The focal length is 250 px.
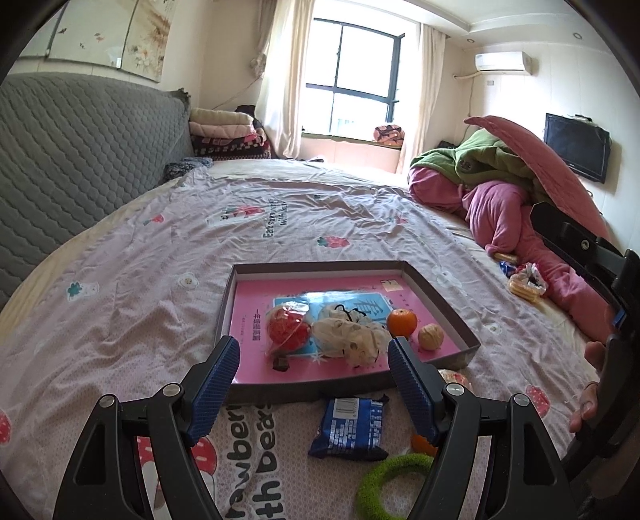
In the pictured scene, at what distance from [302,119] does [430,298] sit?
2.763 m

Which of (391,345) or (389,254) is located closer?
(391,345)

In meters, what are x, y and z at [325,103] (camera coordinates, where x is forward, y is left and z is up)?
(2.895, -0.123, 2.421)

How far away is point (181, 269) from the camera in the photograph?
38.1 cm

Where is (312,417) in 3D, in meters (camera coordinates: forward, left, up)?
(0.205, 0.004, -0.134)

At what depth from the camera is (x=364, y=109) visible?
300.6 cm

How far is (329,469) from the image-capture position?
0.535 feet

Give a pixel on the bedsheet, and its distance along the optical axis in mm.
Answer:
(120, 288), 314 mm

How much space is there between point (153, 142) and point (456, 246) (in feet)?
4.536

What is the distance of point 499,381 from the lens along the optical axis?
22.4 centimetres

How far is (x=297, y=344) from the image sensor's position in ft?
0.829

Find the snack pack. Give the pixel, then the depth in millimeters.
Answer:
(350,426), 180 millimeters

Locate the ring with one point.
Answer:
[394, 484]

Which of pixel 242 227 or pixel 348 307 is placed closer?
pixel 348 307

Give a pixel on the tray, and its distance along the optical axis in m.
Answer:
(240, 282), 0.386 m

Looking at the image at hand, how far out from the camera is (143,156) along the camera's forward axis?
84.4cm

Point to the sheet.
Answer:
[140,280]

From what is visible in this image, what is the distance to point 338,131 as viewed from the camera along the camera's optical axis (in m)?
3.145

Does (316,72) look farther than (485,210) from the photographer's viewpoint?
Yes

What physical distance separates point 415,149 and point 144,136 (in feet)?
9.372

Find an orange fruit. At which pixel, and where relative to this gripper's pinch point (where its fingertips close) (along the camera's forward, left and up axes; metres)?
(401, 322), offset (0.159, -0.106, -0.025)

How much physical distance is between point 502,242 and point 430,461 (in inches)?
26.30

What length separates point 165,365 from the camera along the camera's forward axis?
0.231 meters
